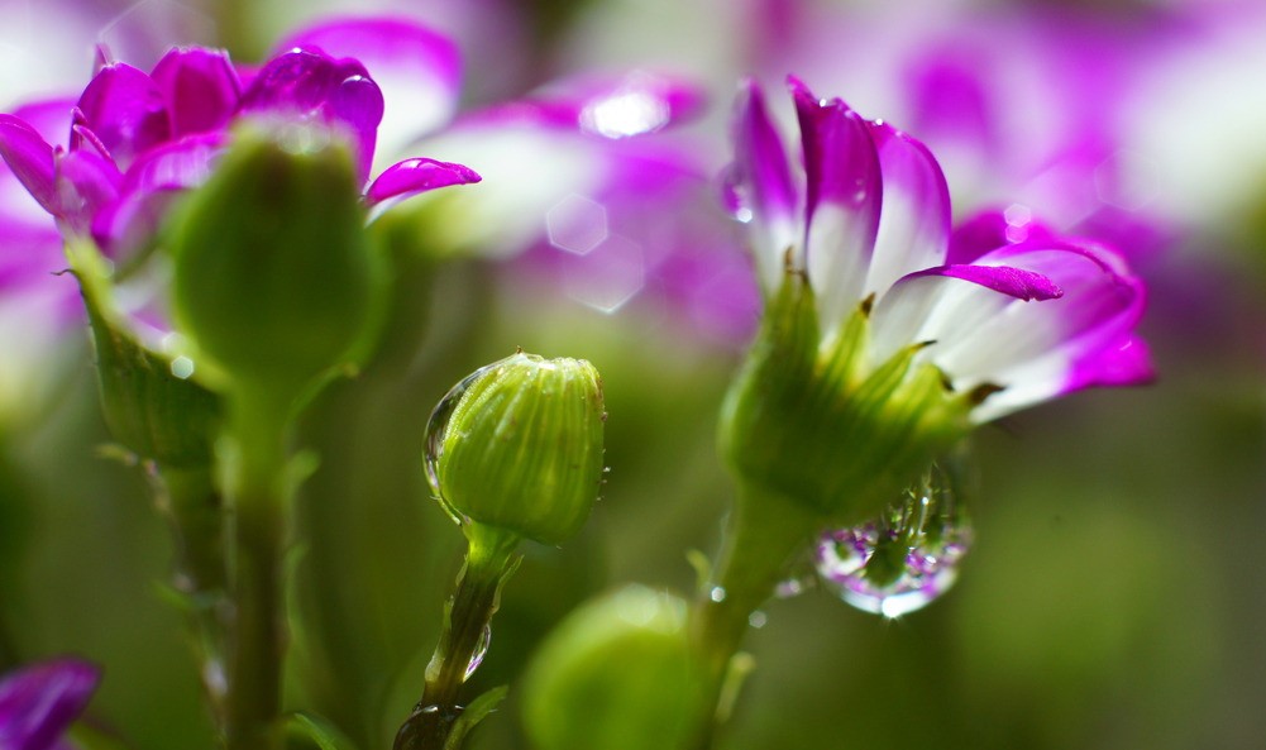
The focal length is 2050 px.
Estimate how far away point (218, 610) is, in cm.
6.6
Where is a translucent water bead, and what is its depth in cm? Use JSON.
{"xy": [901, 550], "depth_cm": 6.7}
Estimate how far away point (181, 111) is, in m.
0.063
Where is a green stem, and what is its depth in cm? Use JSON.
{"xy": [199, 565], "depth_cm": 6.6}
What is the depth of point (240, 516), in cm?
6.5
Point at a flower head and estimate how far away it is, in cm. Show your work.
Location: (898, 307)
Opposite edges: (731, 205), (1141, 381)
Span in pixels = √((1141 - 731)² + (381 - 205)²) = 446 px
Real span ≈ 1.4 cm
Depth = focal length · real span / span in pixels = 2050 · 1.4 / 446 = 6.4 cm
